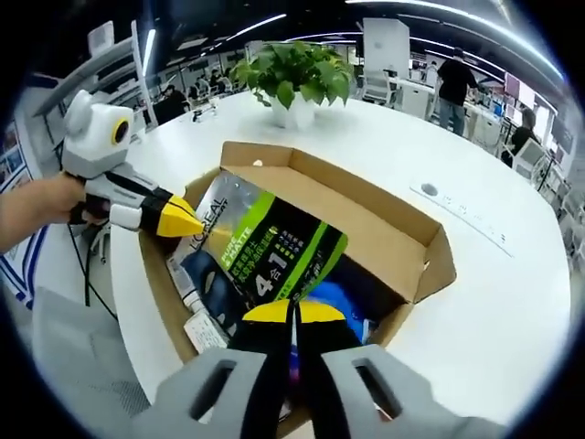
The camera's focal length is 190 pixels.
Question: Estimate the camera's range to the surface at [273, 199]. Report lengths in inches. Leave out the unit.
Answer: 6.2

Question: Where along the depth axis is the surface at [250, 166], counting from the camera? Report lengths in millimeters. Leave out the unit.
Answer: 310

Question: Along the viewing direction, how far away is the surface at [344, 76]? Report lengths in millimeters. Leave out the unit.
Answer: 441

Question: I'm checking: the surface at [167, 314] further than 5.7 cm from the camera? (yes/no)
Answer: yes

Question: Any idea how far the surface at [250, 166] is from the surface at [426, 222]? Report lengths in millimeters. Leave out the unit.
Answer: 285

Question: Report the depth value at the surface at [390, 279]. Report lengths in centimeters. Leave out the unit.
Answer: 13.4

